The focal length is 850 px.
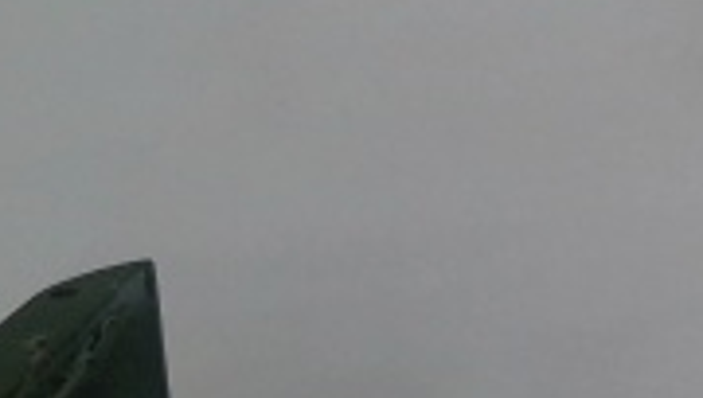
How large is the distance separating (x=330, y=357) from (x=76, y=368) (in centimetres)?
10.6

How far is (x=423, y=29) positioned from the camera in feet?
0.861

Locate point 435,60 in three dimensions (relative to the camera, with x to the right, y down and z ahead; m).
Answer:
(0.025, -0.040, 0.252)

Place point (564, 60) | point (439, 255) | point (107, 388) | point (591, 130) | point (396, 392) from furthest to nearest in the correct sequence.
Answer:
point (564, 60)
point (591, 130)
point (439, 255)
point (396, 392)
point (107, 388)

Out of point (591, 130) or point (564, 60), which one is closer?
point (591, 130)

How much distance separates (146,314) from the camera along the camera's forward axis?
0.092 m

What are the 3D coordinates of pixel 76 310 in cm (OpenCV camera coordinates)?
(-2.7, 1.1, 8.5)

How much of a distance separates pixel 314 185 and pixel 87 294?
0.127m

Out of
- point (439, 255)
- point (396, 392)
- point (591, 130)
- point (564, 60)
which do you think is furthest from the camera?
point (564, 60)

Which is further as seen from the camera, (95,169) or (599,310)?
(95,169)

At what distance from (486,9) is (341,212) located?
0.326ft

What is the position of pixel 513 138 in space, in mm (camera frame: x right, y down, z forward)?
(44, -16, 229)

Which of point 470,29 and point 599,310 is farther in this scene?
point 470,29

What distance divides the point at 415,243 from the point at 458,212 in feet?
0.050

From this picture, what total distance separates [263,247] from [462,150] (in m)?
0.061

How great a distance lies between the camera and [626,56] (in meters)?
0.257

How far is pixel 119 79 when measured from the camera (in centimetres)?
24.1

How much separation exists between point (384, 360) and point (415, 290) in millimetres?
21

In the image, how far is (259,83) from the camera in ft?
0.794

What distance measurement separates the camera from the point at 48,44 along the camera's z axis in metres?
0.250

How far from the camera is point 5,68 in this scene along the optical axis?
243 millimetres

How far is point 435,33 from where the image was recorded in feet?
0.858

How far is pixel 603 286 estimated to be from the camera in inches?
7.64
